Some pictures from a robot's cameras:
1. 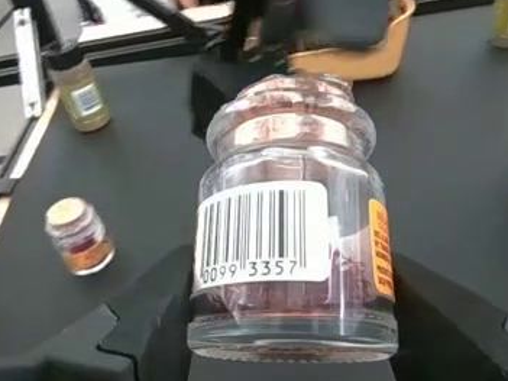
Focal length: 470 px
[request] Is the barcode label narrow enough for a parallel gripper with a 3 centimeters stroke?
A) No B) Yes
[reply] B
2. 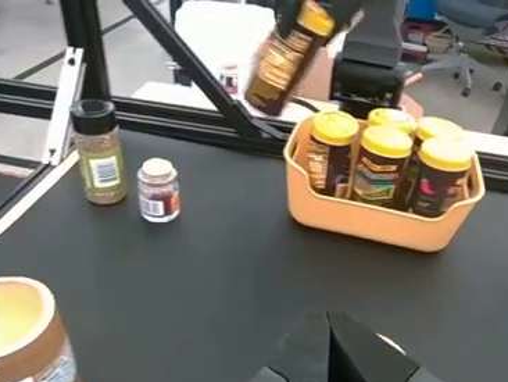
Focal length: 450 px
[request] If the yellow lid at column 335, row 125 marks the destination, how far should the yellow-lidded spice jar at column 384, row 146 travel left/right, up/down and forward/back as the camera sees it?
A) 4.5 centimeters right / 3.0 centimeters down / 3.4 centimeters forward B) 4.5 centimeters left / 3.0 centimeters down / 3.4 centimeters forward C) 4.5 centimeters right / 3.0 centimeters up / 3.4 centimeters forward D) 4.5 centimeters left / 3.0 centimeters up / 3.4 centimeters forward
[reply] D
